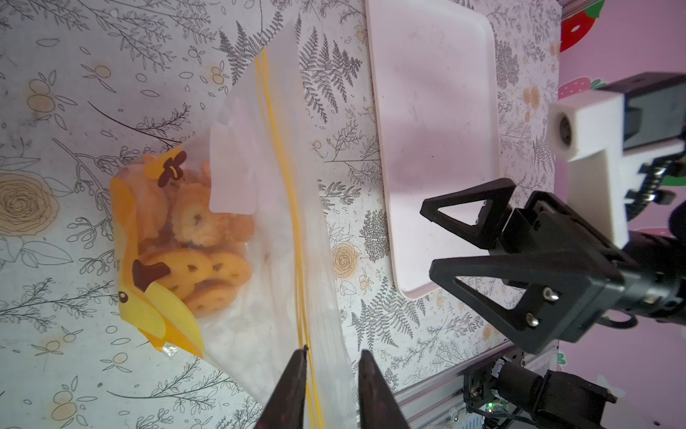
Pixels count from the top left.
- The white tray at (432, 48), relative to the gripper: left side or right side?
- Right, I think.
- camera view, up or down, to get the fingers pointed at the white tray
- Go up to aim at the white tray.
- How far ahead of the fingertips is the white tray, measured along the gripper's pointing direction (centimeters)?
- About 35.3 cm, forward only.
